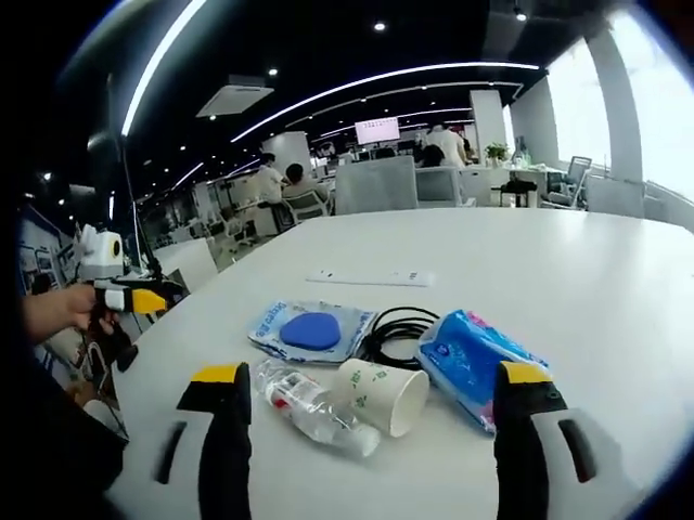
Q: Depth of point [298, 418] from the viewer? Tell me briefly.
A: It's 188 millimetres away.
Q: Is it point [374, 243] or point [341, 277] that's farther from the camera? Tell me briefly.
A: Looks like point [374, 243].
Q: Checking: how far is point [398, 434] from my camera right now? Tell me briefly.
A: Depth: 180 millimetres.
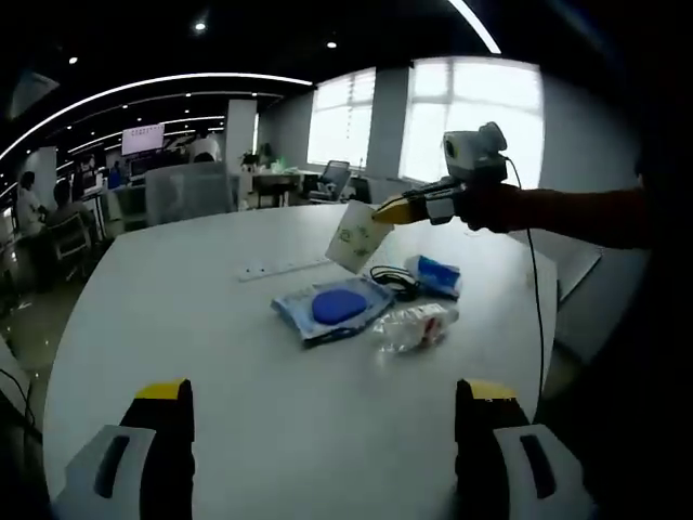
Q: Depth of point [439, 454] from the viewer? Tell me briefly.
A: It's 187 millimetres away.
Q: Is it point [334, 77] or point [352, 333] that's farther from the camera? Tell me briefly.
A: Looks like point [334, 77].
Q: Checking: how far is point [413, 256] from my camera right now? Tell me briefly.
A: Depth: 619 millimetres.
